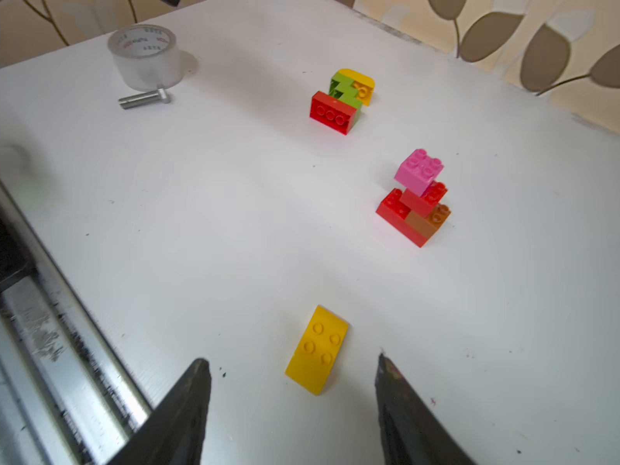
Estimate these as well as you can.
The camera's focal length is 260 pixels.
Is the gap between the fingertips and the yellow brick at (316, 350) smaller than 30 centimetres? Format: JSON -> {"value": true}
